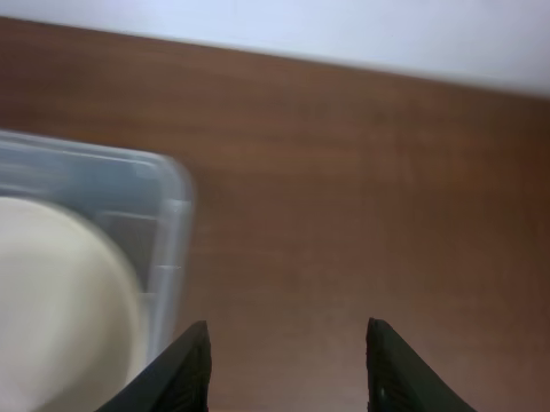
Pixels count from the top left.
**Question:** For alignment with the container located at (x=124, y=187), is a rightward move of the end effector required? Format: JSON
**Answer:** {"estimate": false}

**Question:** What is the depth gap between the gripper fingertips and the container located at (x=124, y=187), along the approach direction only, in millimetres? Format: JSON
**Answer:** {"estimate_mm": 268}

